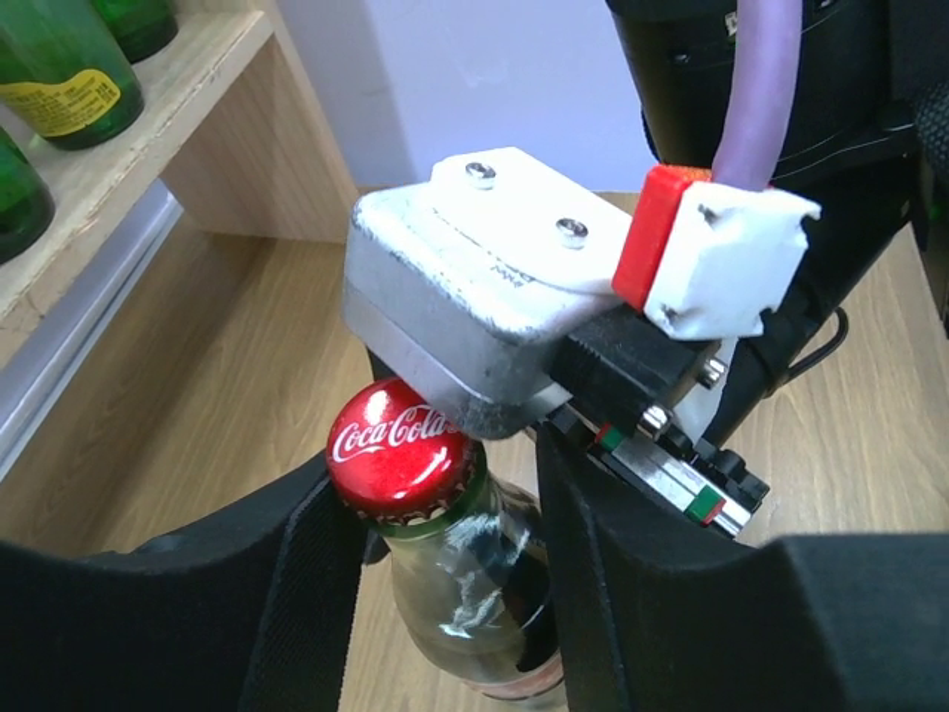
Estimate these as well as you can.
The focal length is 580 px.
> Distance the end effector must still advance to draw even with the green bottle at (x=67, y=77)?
8.1 inches.
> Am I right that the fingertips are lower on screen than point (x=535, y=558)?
No.
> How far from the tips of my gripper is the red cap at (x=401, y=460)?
2.1 inches.
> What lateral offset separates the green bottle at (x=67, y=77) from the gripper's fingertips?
Left by 7.6 inches.
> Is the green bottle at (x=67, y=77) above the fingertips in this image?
Yes.
